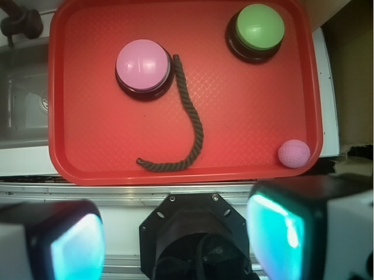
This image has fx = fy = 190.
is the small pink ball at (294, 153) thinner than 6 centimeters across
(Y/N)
Y
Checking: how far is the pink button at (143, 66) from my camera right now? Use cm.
26.2 centimeters
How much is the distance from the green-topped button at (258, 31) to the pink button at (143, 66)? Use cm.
16.8 centimeters
